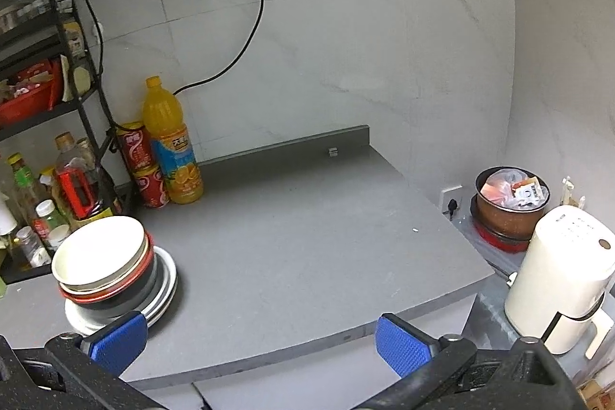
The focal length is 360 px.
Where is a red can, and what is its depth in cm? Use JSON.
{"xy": [150, 179], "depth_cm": 72.7}
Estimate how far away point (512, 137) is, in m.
0.900
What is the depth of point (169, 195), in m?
0.755
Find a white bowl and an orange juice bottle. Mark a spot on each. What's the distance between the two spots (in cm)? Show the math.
White bowl: pixel (102, 248), depth: about 47.5 cm
Orange juice bottle: pixel (161, 113), depth: about 63.9 cm
Offset across the image: about 25.3 cm
Depth offset = 63.9 - 47.5 = 16.4 cm
Distance = sqrt(offset across the image^2 + depth offset^2) = sqrt(25.3^2 + 16.4^2) = 30.2 cm
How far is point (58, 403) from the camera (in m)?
0.053
